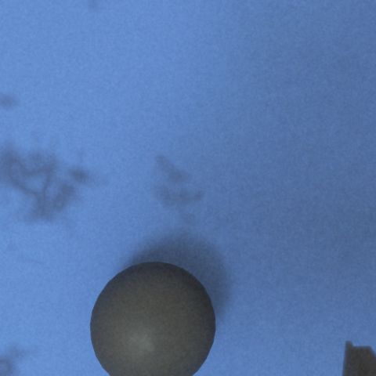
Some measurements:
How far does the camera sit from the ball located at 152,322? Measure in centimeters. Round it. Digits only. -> 15
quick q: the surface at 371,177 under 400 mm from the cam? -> yes
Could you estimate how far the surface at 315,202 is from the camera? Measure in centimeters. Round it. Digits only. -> 19
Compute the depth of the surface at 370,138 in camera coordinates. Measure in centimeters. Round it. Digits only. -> 19
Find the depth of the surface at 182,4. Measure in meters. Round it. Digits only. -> 0.18
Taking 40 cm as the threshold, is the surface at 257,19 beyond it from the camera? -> no
